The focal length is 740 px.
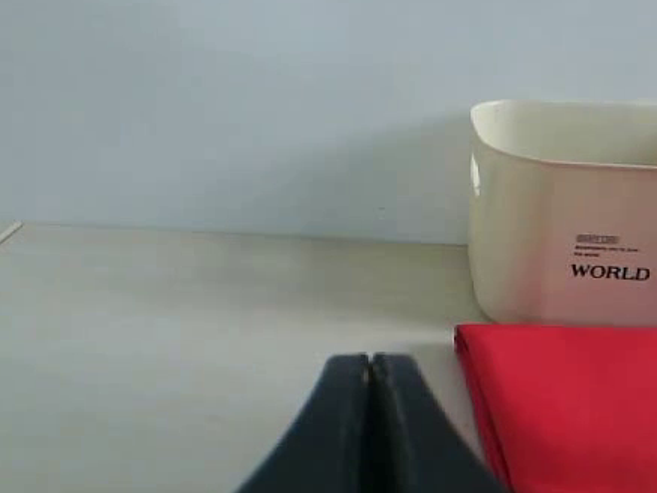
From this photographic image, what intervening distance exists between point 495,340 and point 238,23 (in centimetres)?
34.3

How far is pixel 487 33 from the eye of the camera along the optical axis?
0.619 metres

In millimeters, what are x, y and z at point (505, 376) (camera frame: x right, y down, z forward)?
(115, 84, 477)

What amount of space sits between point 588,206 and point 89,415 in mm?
353

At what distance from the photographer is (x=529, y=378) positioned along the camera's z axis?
1.562 ft

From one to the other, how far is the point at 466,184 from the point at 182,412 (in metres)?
0.340

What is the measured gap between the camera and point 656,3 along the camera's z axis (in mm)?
598

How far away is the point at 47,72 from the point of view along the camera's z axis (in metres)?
0.671

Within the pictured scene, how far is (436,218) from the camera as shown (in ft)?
2.303

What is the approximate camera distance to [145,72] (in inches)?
26.06

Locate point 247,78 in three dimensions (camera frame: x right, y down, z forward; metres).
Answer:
(-0.072, -0.149, 0.656)

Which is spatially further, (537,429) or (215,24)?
(215,24)

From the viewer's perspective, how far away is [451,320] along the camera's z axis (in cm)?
58.3

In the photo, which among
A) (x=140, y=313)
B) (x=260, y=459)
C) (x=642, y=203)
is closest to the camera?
(x=260, y=459)

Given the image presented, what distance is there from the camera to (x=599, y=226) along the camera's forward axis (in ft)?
1.671

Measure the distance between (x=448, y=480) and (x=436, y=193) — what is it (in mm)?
620

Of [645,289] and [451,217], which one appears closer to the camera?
[645,289]

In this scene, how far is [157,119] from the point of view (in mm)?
681

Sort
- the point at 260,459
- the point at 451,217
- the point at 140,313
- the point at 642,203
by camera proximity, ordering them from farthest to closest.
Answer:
1. the point at 451,217
2. the point at 140,313
3. the point at 642,203
4. the point at 260,459

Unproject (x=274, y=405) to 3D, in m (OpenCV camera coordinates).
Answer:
(-0.034, 0.102, 0.485)

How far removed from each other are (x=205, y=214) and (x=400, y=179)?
0.629ft

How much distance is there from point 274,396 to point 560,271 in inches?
8.69

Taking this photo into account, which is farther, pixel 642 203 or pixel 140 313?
pixel 140 313
